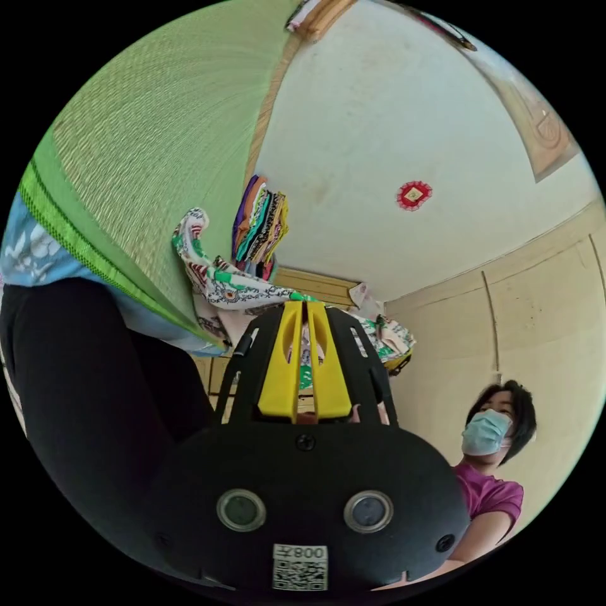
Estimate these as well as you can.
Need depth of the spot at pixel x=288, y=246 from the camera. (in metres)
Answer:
2.28 meters, roughly.
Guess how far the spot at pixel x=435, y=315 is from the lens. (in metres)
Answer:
The camera is 2.87 meters from the spot at pixel x=435, y=315.
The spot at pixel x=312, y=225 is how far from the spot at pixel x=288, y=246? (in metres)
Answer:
About 0.53 meters apart.
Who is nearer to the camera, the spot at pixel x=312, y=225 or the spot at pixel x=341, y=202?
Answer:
Should be the spot at pixel x=341, y=202.
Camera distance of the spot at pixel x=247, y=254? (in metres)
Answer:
The camera is 1.39 meters from the spot at pixel x=247, y=254.
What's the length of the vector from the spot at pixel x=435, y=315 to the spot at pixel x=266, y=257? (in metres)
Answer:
Around 3.21 meters, point to point.
